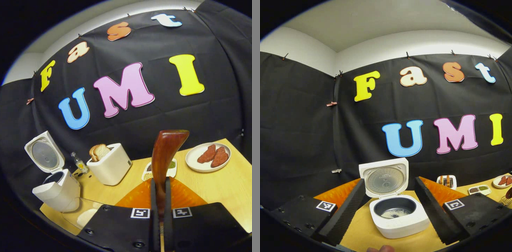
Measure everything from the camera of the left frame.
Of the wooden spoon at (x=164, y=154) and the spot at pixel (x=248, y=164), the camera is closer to the wooden spoon at (x=164, y=154).
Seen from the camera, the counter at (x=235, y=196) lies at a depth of 12.5 centimetres.
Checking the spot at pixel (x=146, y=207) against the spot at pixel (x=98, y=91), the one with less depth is the spot at pixel (x=146, y=207).
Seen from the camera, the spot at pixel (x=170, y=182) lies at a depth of 10.3 centimetres.
